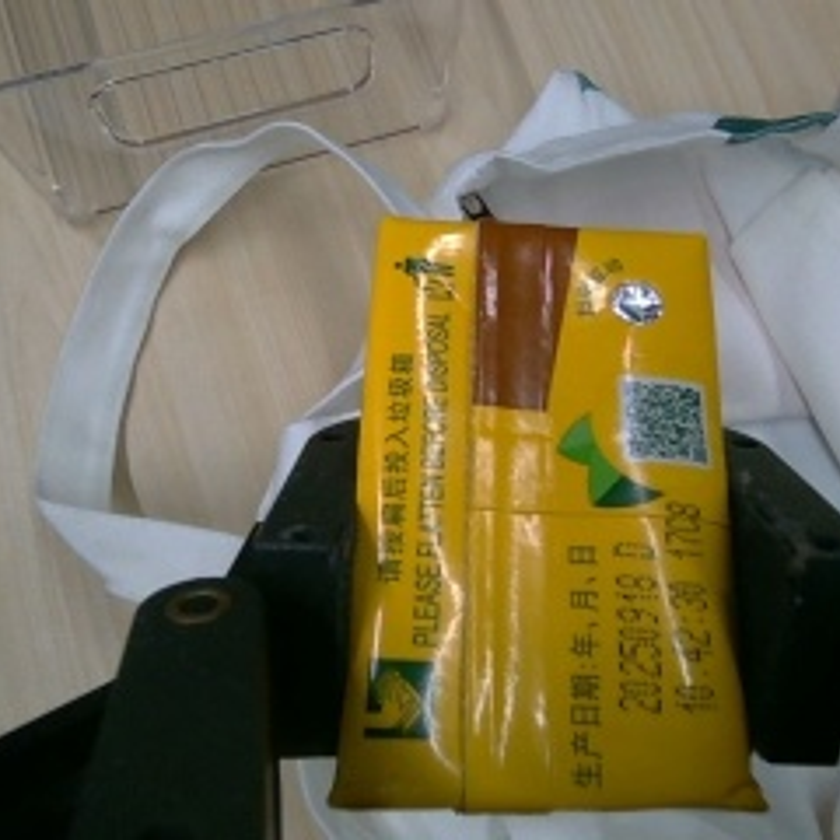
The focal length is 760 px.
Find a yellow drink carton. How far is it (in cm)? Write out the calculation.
Pixel: (551, 509)
Edge pixels: (360, 512), (727, 523)
Size in pixels = √((727 - 360)² + (523 - 512)²) = 367 px
Real size ≈ 4.0 cm
Depth = focal length × real size / size in pixels = 760 × 4.0 / 367 = 8.3 cm
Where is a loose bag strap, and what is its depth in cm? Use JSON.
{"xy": [106, 330], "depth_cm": 25.9}
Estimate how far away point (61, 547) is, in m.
0.250
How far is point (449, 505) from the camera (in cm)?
8.2
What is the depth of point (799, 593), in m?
0.069
